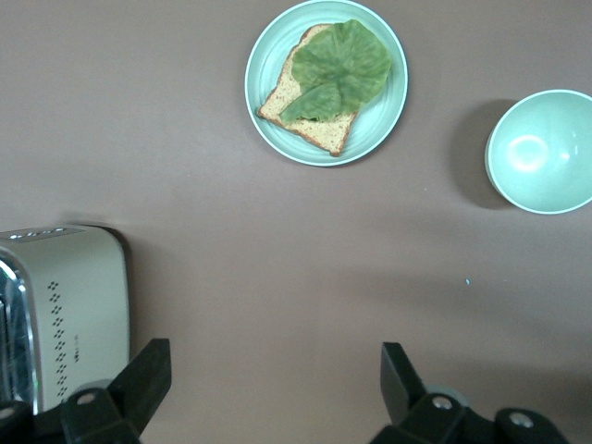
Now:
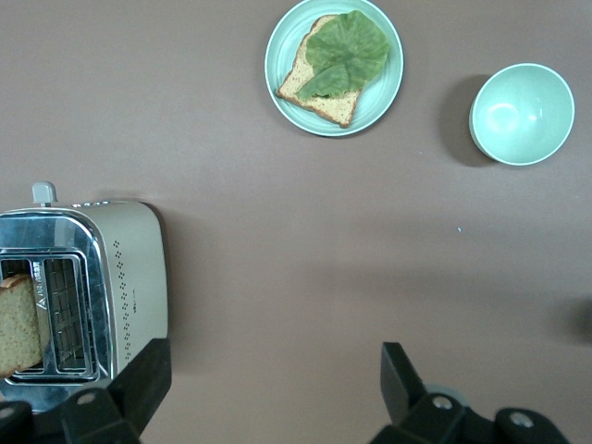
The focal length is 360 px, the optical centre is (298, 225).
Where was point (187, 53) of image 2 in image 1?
[162, 63]
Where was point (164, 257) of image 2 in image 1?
[126, 291]
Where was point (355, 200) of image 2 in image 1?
[345, 239]
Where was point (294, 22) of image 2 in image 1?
[282, 32]
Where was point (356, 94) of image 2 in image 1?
[350, 118]
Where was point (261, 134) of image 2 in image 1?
[240, 158]
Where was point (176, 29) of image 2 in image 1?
[151, 36]
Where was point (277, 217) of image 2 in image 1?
[254, 254]
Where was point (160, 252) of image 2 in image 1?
[121, 287]
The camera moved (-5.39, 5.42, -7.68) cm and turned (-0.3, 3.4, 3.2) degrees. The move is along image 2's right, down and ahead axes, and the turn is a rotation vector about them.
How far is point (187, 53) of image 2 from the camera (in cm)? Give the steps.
Match in image 1: (162, 63)
Lens distortion: small
With the camera's turn undone = (162, 63) rotated by (0.3, -3.4, -3.2) degrees = (127, 65)
Disparity in x = 127 - 187 = -60 px
Pixels from centre = 127 - 298 = -171 px
Depth = (focal length * move right - pixels from centre * move ahead) / disparity = (360 * (-5.39) - (-171) * (-7.68)) / (-60) = (-1940.4 - 1313.28) / (-60) = -3253.68 / (-60) = 54.2 cm
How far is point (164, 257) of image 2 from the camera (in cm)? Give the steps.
Match in image 1: (126, 291)
Lens distortion: small
With the camera's turn undone = (126, 291) rotated by (0.3, -3.4, -3.2) degrees = (103, 301)
Disparity in x = 103 - 164 = -61 px
Pixels from centre = 103 - 298 = -195 px
Depth = (focal length * move right - pixels from centre * move ahead) / disparity = (360 * (-5.39) - (-195) * (-7.68)) / (-61) = (-1940.4 - 1497.6) / (-61) = -3438 / (-61) = 56.4 cm
